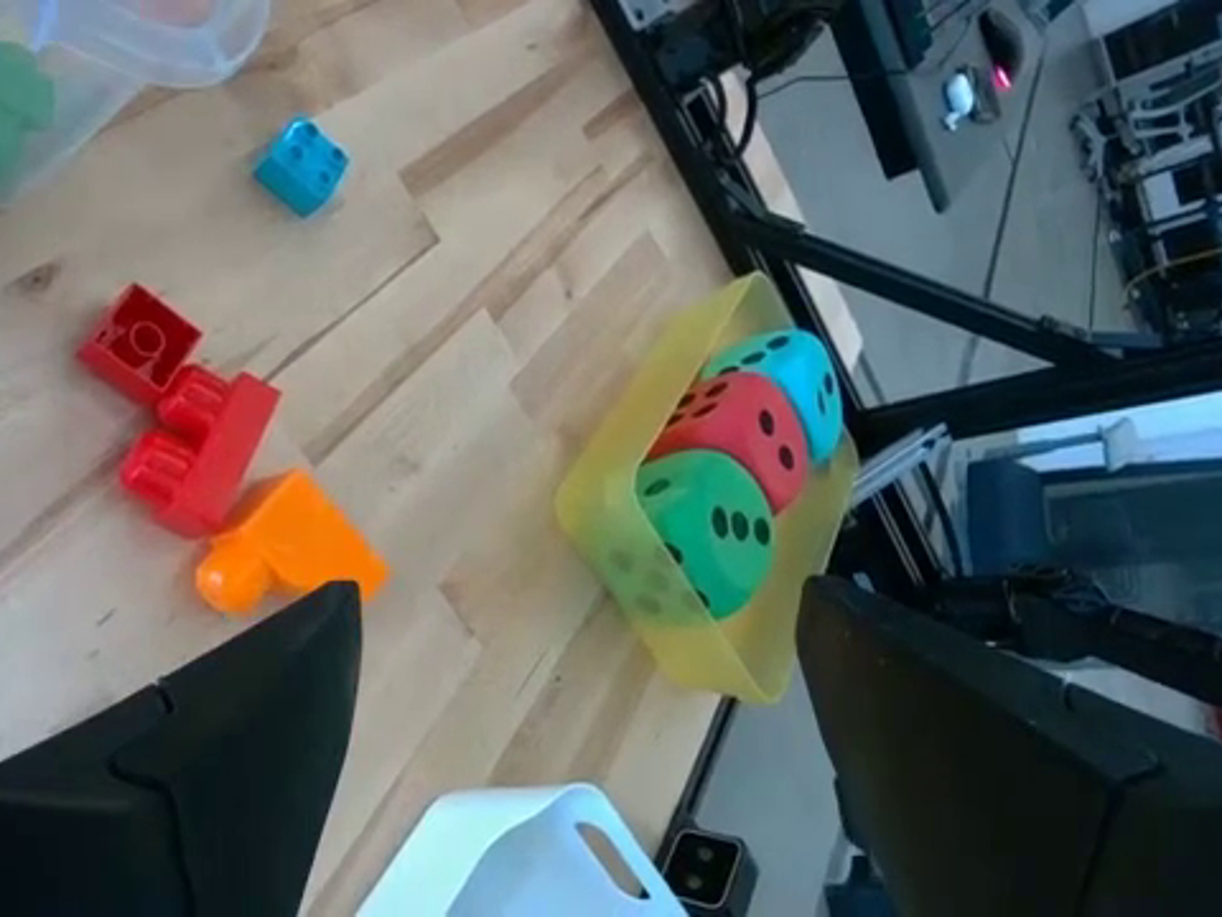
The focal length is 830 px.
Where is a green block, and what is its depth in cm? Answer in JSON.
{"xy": [701, 497], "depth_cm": 46.8}
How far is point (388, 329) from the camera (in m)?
0.43
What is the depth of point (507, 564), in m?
0.46
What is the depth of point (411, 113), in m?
0.47
